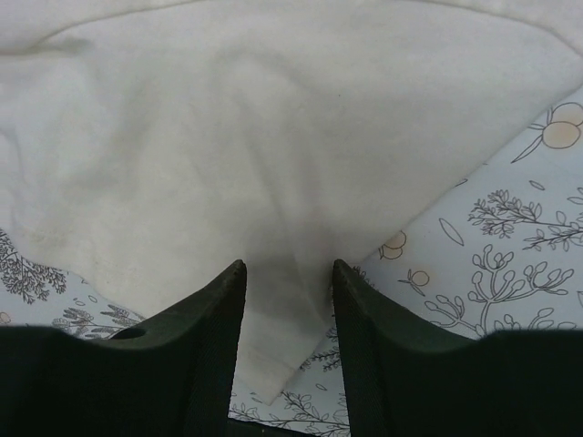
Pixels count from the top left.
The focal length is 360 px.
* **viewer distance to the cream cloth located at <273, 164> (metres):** 0.14
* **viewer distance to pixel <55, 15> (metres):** 0.15
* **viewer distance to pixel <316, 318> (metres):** 0.16
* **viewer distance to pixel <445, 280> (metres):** 0.14
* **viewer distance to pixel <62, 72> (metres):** 0.15
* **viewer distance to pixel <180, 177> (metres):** 0.16
